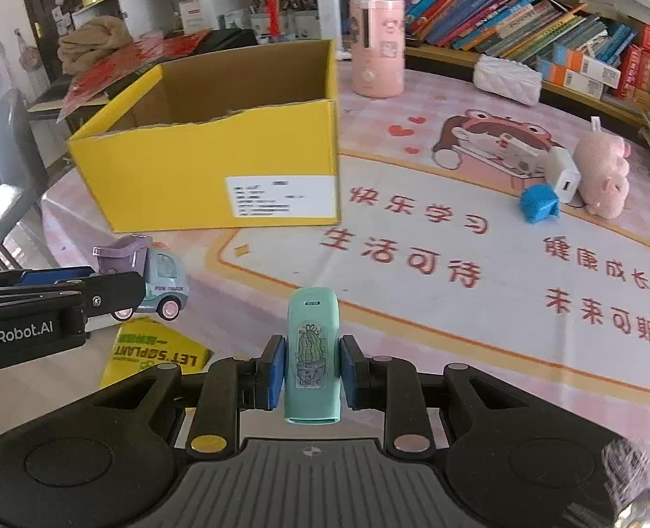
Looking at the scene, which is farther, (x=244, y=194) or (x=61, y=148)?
(x=61, y=148)

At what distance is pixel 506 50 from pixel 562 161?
43.6 cm

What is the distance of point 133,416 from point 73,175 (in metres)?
0.532

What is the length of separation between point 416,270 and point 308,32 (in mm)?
810

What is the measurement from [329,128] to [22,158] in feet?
4.834

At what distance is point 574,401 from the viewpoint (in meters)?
0.182

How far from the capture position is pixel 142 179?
0.264m

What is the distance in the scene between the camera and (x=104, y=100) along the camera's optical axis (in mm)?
640

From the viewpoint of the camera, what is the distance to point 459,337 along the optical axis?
0.740 ft

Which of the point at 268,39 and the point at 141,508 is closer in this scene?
the point at 141,508

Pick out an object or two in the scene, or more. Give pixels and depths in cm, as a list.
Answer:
- blue cube (540, 202): 28.4 cm
- white pouch (507, 75): 46.2 cm
- pink mat (461, 250): 27.8 cm
- pink canister (378, 47): 43.0 cm
- open yellow cardboard box (211, 176): 26.4 cm
- white charger (565, 181): 29.7 cm

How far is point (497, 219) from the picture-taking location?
0.302m

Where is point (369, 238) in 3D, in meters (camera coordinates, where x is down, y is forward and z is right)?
(-0.022, 0.293, 0.038)

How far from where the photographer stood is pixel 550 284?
0.248 m

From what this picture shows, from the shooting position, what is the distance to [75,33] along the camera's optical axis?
77.2cm

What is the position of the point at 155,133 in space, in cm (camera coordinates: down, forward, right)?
(-10.1, 23.0, -13.0)

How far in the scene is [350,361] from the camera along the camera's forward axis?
10.5 centimetres

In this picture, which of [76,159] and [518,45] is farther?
[518,45]
